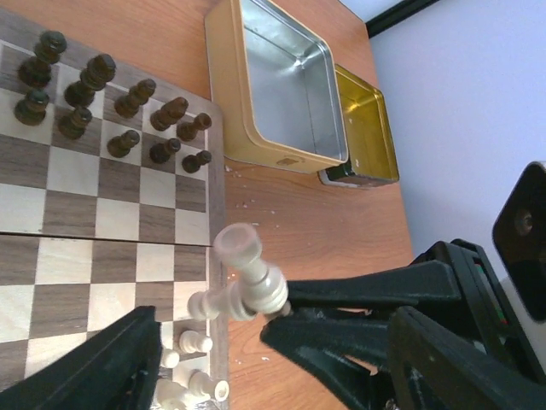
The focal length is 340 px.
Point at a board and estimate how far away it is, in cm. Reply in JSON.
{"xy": [107, 235], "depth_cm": 22.8}
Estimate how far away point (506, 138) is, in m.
0.650
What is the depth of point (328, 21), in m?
0.621
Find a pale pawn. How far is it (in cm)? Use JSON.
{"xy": [192, 342], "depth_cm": 24.6}
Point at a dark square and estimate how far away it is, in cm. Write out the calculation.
Position in the image: (60, 305)
Edge pixels: (60, 284), (60, 335)
Size in the image = 335 - 284 = 51 px
Actual size ≈ 3.0 cm
Depth = focal length · actual size / size in the image = 340 · 3.0 / 51 = 20.0 cm
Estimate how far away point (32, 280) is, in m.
0.192
